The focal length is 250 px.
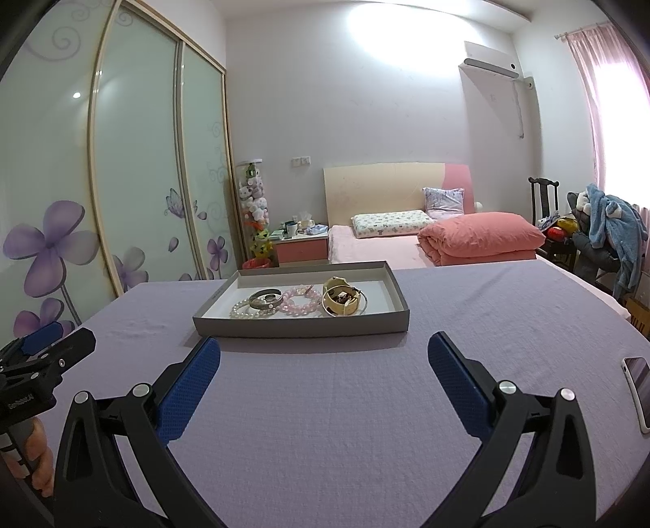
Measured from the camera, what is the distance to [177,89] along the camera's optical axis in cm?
118.6

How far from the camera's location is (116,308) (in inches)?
18.16

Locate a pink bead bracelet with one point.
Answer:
[301,306]

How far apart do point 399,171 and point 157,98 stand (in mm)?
2053

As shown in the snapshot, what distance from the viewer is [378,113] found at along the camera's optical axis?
202.5 centimetres

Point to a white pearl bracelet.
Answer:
[246,311]

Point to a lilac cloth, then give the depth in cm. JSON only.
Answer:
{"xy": [325, 406], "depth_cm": 22.3}

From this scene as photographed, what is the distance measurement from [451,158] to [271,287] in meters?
2.38

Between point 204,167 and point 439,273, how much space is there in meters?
1.87

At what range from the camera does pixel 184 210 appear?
1.47 metres

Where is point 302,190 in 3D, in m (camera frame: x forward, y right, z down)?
(2.286, -0.206, -0.683)

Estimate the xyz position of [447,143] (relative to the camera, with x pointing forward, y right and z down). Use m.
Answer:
(2.070, 1.222, -1.194)

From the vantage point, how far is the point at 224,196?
6.867 feet

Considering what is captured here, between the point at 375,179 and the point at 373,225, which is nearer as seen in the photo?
the point at 373,225

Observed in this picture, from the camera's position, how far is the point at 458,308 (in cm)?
36.0

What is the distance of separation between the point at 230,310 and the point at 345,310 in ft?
0.70

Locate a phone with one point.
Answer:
(638,390)

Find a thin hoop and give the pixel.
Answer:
[362,306]

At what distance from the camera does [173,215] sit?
4.439ft

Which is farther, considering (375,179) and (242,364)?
(375,179)

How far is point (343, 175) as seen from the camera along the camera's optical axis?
2.18 metres

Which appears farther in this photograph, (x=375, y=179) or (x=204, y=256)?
(x=375, y=179)

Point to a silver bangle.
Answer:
(266, 299)
